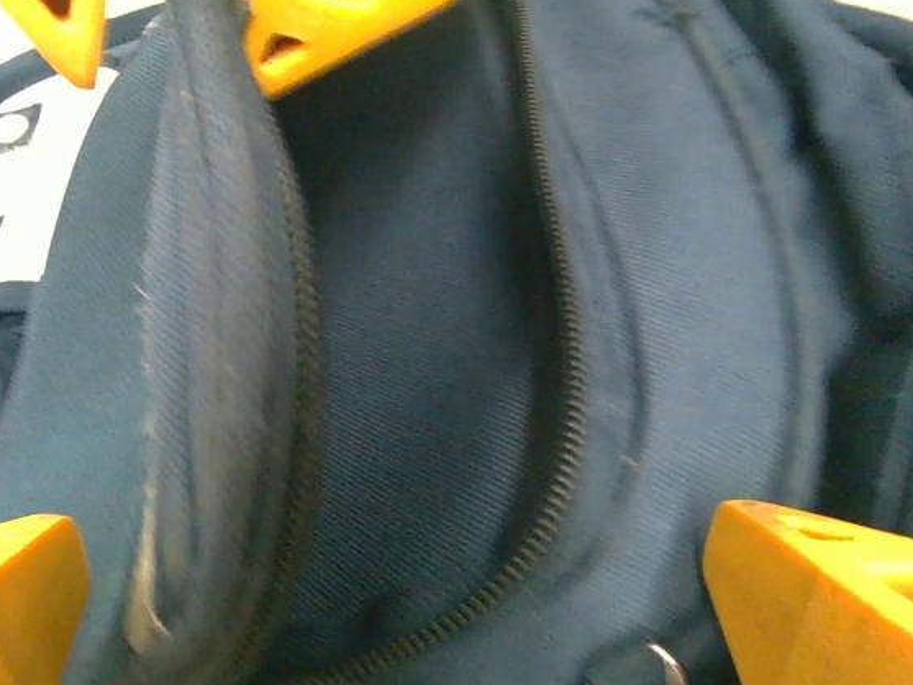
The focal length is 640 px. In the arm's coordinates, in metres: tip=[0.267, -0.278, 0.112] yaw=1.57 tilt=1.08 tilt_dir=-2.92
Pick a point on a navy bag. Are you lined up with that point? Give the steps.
Navy bag: pixel (399, 372)
Where the gripper would land if it went straight down: (422, 555)
Offset right in the picture ≈ -0.002 m
Offset up in the picture ≈ 0.032 m
Picture right, in the arm's axes = (cos(yaw), sin(yaw)) = (cos(1.57), sin(1.57)) = (0.001, 1.000)
Picture up, in the arm's axes = (-sin(yaw), cos(yaw)) = (-1.000, 0.001)
Move = offset right × picture right + offset up × picture up = -0.002 × (0.001, 1.000) + 0.032 × (-1.000, 0.001) = (-0.032, -0.002) m
New position = tip + move = (0.267, -0.278) + (-0.032, -0.002) = (0.235, -0.280) m
Distance to move = √((-0.032)² + (-0.002)²) = 0.032 m
Lined up (within 0.02 m)? 0.032 ≥ 0.02, so no
